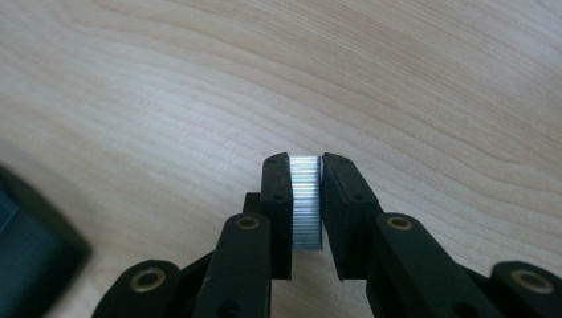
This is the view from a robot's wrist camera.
viewer distance to the spot at column 512, row 70 (centimetres): 14.0
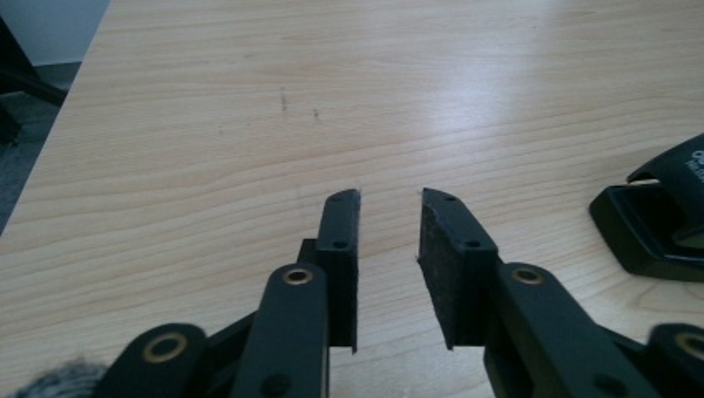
viewer distance to the spot at column 676, row 261 (centimetres): 15.7
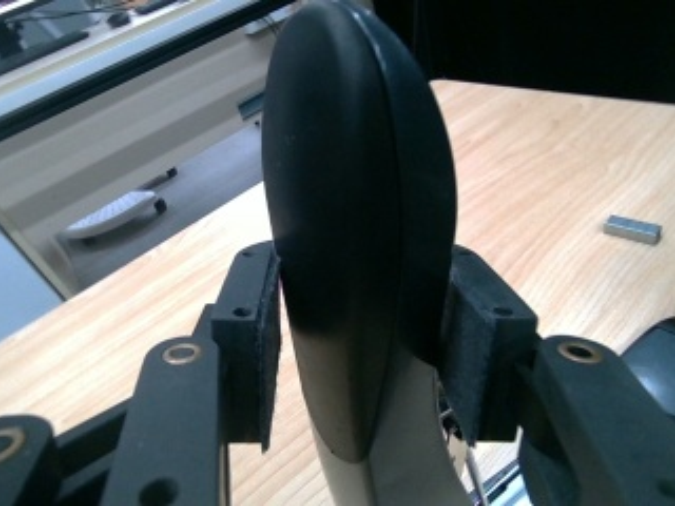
viewer distance to the spot at column 138, row 24 (centimetres): 132.7
